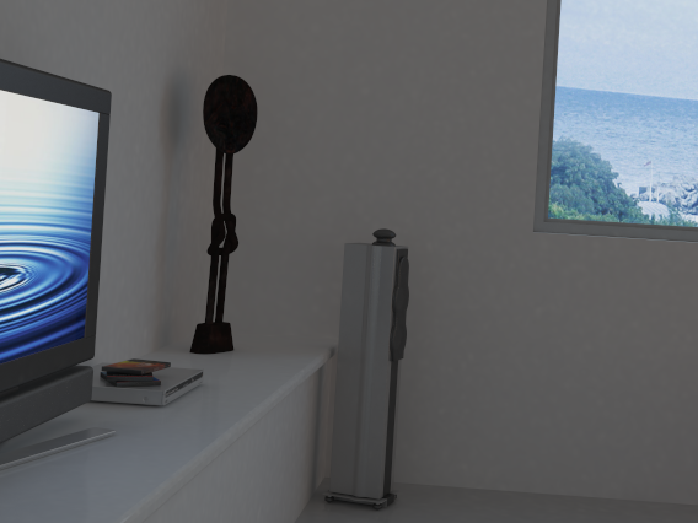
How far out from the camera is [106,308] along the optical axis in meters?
3.90

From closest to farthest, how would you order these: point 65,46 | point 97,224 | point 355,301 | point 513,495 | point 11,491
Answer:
point 11,491 → point 97,224 → point 65,46 → point 355,301 → point 513,495

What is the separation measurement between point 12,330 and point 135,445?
1.50ft

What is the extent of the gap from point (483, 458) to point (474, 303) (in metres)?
0.72

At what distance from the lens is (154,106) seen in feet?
13.9

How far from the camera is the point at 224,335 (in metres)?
4.53

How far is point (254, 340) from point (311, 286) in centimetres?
41

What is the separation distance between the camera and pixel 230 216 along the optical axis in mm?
4487

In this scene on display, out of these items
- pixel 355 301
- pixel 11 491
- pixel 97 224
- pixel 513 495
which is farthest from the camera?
pixel 513 495

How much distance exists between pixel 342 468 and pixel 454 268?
104 cm

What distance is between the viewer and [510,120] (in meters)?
4.98

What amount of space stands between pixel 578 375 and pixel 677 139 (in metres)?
1.20

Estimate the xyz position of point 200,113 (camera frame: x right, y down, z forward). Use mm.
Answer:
(-651, -655, 4854)

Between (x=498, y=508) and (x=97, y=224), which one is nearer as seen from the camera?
(x=97, y=224)

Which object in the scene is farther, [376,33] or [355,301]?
[376,33]

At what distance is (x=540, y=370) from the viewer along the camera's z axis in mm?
5023

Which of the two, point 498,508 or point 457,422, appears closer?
point 498,508

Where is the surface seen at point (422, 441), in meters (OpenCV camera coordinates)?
(0.34, 0.83, 5.12)

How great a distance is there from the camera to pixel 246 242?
204 inches

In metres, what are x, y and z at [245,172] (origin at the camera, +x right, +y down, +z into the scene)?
(-0.49, -0.42, 5.17)

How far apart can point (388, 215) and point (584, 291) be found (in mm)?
972

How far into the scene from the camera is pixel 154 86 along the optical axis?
13.8ft

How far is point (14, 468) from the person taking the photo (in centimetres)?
259
